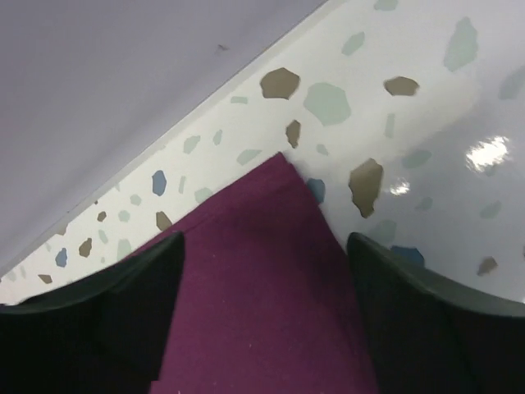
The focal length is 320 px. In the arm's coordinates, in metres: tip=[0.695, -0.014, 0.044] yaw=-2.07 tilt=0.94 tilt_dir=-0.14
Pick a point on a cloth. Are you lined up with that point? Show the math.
Cloth: at (267, 322)
Going straight down, the gripper lands at: (283, 235)
Gap right in the picture ≈ -0.011 m
Gap up in the picture ≈ -0.048 m
Picture right, in the arm's axes = (cos(yaw), sin(yaw)) = (cos(-2.07), sin(-2.07)) = (-0.479, -0.878)
Picture up, in the arm's axes = (-sin(yaw), cos(yaw)) = (0.878, -0.479)
Move = gap right · picture right + gap up · picture up = -0.011 · (-0.479, -0.878) + (-0.048) · (0.878, -0.479) = (-0.037, 0.033) m
Target = tip + move = (0.695, -0.014) + (-0.037, 0.033) = (0.658, 0.019) m
Length of the move = √((-0.037)² + 0.033²) = 0.050 m
Lined up (within 0.02 m)? 0.050 ≥ 0.02, so no
